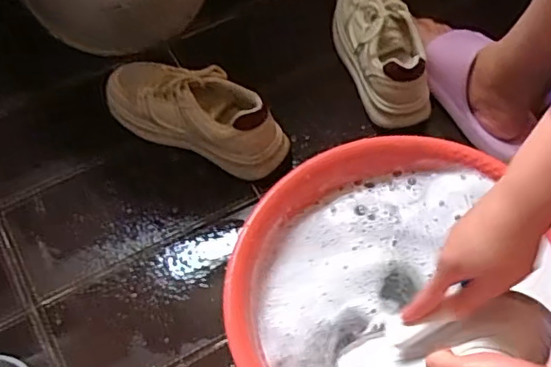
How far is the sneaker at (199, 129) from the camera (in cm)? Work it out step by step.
Edges: (108, 77), (289, 152)
Physical size across the line of sight ≈ 25.3 cm
Size in pixels = √((289 − 108)² + (152 − 77)²) = 196 px
Focal length ≈ 580 px
Depth = focal length × physical size / size in pixels = 580 × 25.3 / 196 = 74.9 cm
